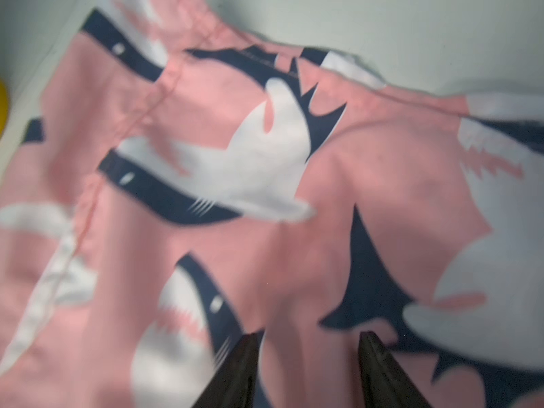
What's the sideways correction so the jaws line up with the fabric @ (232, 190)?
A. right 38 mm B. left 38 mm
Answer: B
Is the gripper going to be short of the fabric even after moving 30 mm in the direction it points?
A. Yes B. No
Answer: A
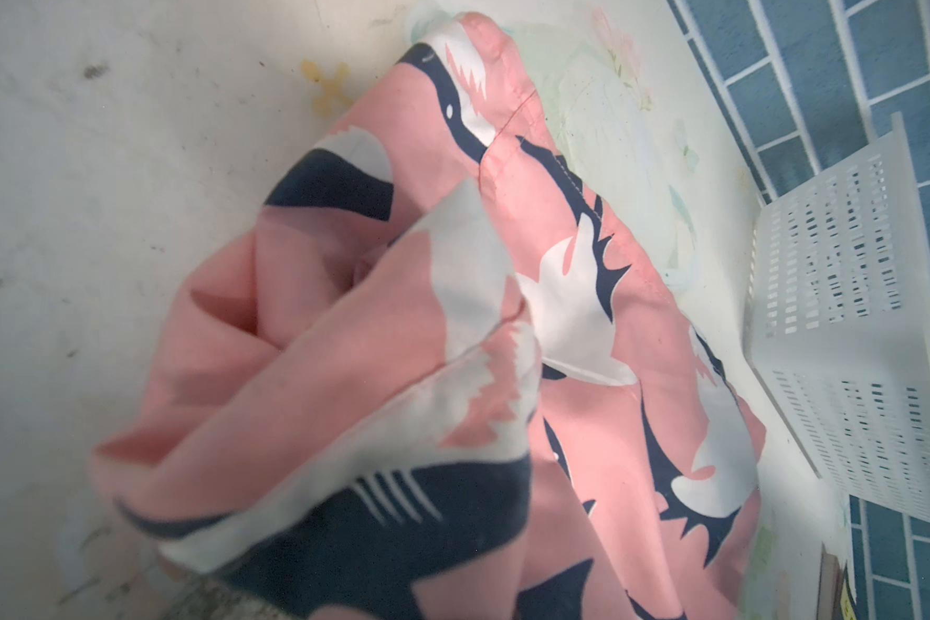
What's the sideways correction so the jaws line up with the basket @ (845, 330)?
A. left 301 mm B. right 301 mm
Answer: B
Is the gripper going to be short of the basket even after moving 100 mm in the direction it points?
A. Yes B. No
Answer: A
